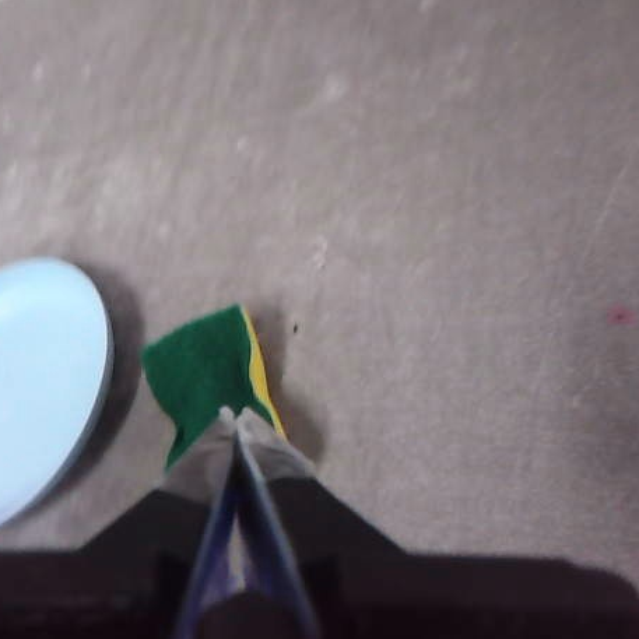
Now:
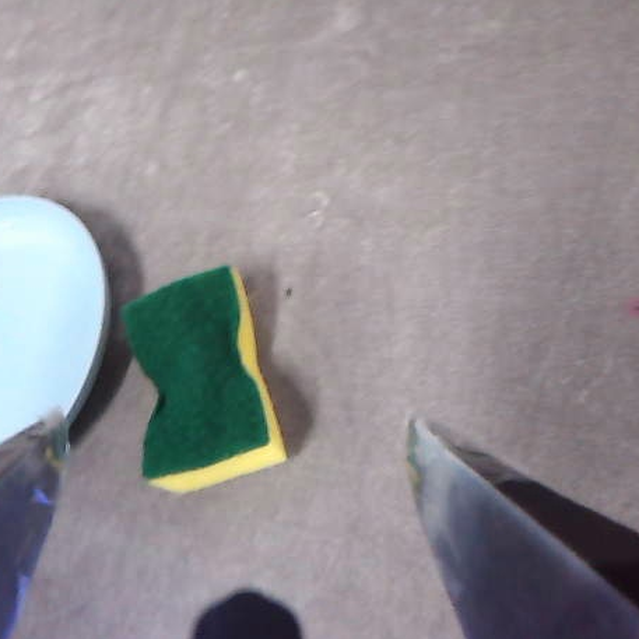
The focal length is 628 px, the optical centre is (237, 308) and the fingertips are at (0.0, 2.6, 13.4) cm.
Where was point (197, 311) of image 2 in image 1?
[210, 347]
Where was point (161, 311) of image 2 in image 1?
[176, 350]
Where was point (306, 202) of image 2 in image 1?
[308, 247]
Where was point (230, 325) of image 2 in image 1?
[241, 358]
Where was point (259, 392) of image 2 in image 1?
[271, 419]
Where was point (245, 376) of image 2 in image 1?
[257, 404]
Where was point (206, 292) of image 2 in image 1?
[218, 330]
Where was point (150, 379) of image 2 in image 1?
[167, 415]
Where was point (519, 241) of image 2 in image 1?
[504, 266]
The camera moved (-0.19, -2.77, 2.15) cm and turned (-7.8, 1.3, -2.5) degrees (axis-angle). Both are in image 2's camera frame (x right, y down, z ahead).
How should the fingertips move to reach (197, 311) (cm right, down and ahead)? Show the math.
In image 1: (210, 347)
Lens distortion: small
Corrected for the turn = (210, 347) rotated by (7.8, -1.3, 2.5) degrees = (196, 260)
Shift in y = 260 - 311 = -51 px
Pixels from centre = 260 - 308 = -48 px
Depth = (focal length × move down - pixels from centre × move ahead) / shift = (628 × (-2.77) - (-48) × 2.15) / (-51) = (-1739.56 - (-103.2)) / (-51) = -1636.36 / (-51) = 32.1 cm
Right of the camera = (x - centre x) × depth / focal length = (197 - 237) × 32.1 / 628 = -2.0 cm
Down from the camera = (y - centre y) × depth / focal length = (311 - 308) × 32.1 / 628 = 0.2 cm
Offset = (right, down, depth) - fingertips = (-2.0, 0.2, 32.1) - (0.0, 2.6, 13.4) = (-2.0, -2.4, 18.7) cm
Between the fingers? no
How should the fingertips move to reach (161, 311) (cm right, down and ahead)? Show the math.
In image 1: (176, 350)
Lens distortion: small
Corrected for the turn = (176, 350) rotated by (7.8, -1.3, 2.5) degrees = (162, 261)
Shift in y = 261 - 311 = -50 px
Pixels from centre = 261 - 308 = -47 px
Depth = (focal length × move down - pixels from centre × move ahead) / shift = (628 × (-2.77) - (-47) × 2.15) / (-50) = (-1739.56 - (-101.05)) / (-50) = -1638.51 / (-50) = 32.8 cm
Right of the camera = (x - centre x) × depth / focal length = (161 - 237) × 32.8 / 628 = -4.0 cm
Down from the camera = (y - centre y) × depth / focal length = (311 - 308) × 32.8 / 628 = 0.2 cm
Offset = (right, down, depth) - fingertips = (-4.0, 0.2, 32.8) - (0.0, 2.6, 13.4) = (-4.0, -2.4, 19.4) cm
Between the fingers? no
